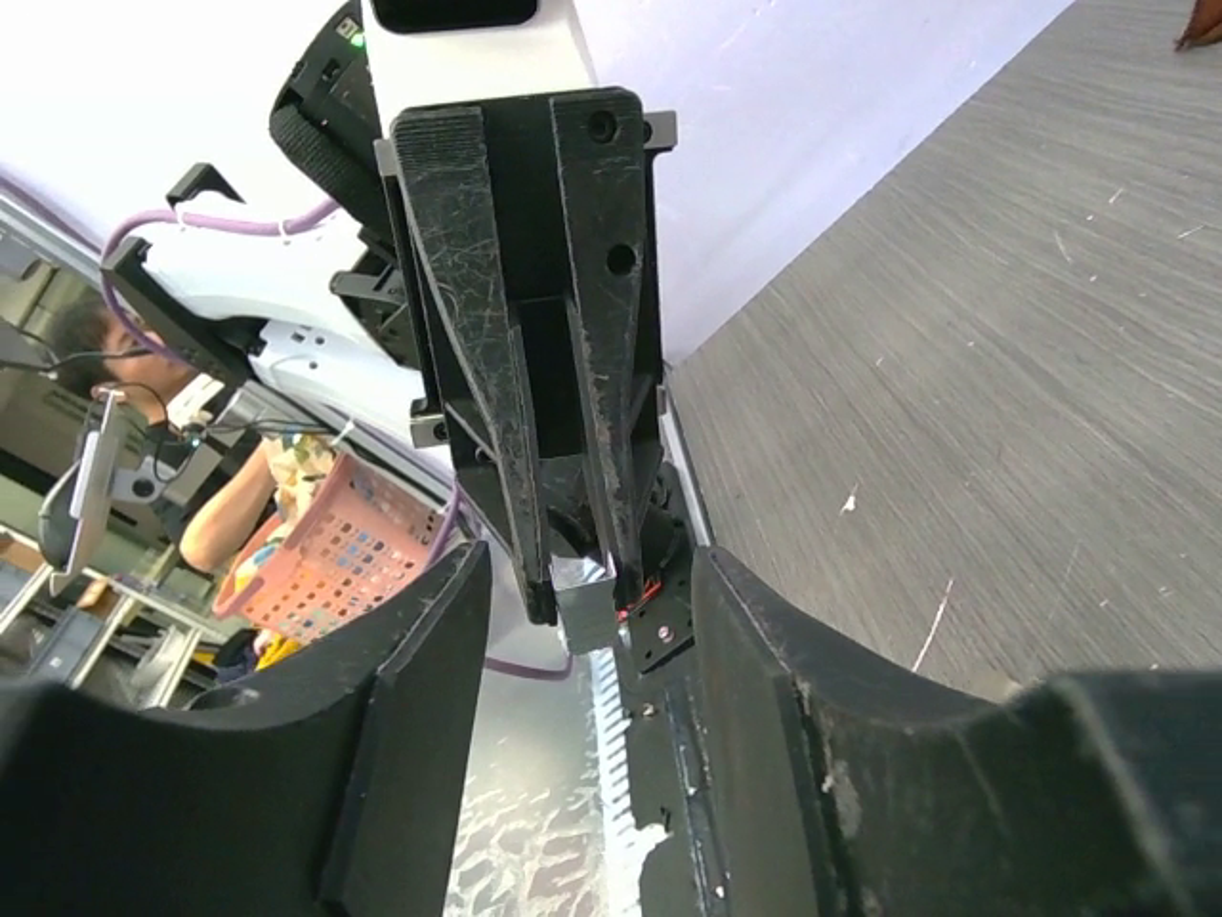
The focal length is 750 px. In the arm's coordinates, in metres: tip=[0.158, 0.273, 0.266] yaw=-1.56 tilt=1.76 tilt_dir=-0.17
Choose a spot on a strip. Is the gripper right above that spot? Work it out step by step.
Strip: at (589, 608)
Spot straight below the gripper: (624, 583)
Error right in the picture ≈ -0.010 m
Error up in the picture ≈ 0.000 m
Picture right, in the arm's axes = (cos(yaw), sin(yaw)) = (cos(-1.56), sin(-1.56)) = (0.011, -1.000)
Picture up, in the arm's axes = (-sin(yaw), cos(yaw)) = (1.000, 0.011)
Move = error right · picture right + error up · picture up = -0.010 · (0.011, -1.000) + 0.000 · (1.000, 0.011) = (0.000, 0.010) m
New position = tip + move = (0.158, 0.273) + (0.000, 0.010) = (0.158, 0.283) m
Length of the move = √(0.000² + 0.010²) = 0.010 m
Lined up (within 0.02 m)? 0.010 < 0.02, so yes
